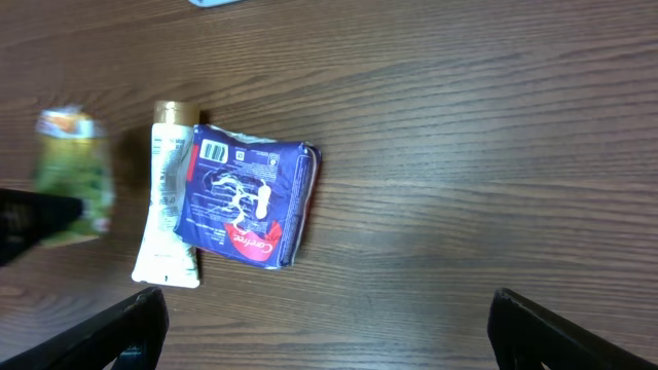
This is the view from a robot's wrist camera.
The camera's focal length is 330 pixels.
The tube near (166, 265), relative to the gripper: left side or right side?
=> left
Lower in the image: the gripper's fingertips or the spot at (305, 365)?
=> the spot at (305, 365)
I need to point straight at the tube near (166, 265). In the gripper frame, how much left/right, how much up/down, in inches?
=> left by 7.3, down by 6.8
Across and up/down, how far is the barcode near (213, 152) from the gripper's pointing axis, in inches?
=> left by 4.5, down by 1.6
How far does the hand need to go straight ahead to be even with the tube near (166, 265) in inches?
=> 9.2
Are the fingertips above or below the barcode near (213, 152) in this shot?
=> below
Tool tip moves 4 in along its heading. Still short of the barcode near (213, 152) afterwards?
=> yes
